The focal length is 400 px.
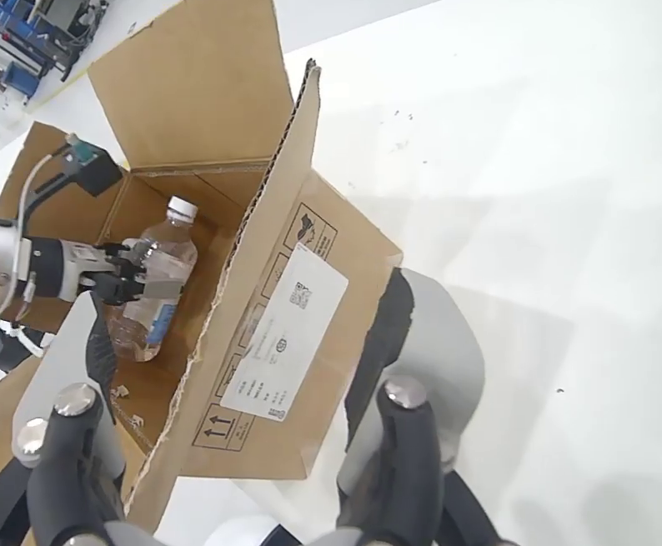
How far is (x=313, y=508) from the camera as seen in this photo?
359mm

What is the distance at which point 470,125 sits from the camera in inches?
16.44

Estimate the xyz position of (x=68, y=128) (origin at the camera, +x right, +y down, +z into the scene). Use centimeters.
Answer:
(-264.6, -149.1, 363.2)

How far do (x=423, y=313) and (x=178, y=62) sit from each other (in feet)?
1.002

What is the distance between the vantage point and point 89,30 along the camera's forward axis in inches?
176.38

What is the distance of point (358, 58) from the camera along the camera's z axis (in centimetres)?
54.8

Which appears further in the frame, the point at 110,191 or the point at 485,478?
the point at 110,191

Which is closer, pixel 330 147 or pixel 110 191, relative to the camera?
pixel 110 191

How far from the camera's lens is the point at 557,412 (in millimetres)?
296

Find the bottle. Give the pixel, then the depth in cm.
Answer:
[157, 269], 38.7 cm

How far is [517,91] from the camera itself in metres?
0.403

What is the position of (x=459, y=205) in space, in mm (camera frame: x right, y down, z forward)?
(112, -61, 394)

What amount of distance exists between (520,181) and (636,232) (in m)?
0.093

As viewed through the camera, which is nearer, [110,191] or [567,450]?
[567,450]

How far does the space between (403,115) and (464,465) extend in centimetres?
35.3

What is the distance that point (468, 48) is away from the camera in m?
0.451

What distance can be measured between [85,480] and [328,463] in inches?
13.34

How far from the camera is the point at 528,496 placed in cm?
28.5
